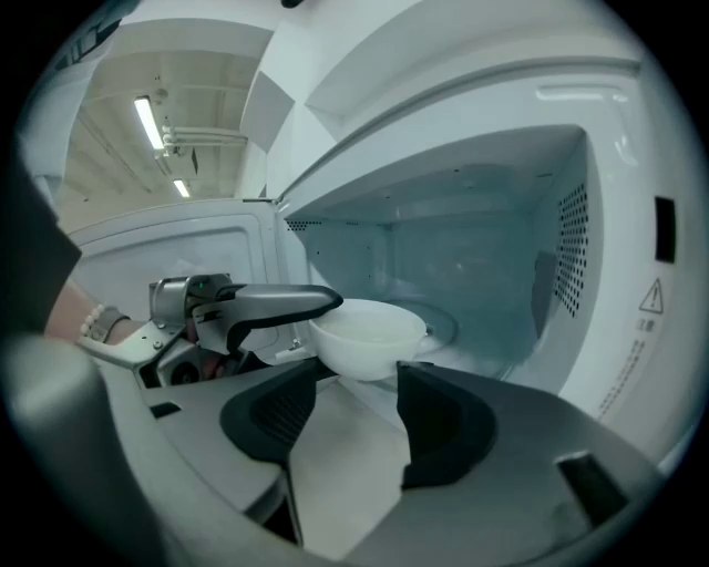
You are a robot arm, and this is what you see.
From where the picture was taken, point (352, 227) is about 30.7 centimeters away.
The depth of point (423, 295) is 34.9 centimeters.
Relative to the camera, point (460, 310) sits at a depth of 27.9 centimeters.
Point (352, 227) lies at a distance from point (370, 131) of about 22.1 centimeters.
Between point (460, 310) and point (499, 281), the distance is 8.6 centimeters.
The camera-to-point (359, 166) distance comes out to 10.0 centimeters.
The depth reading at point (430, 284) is 33.6 centimeters.
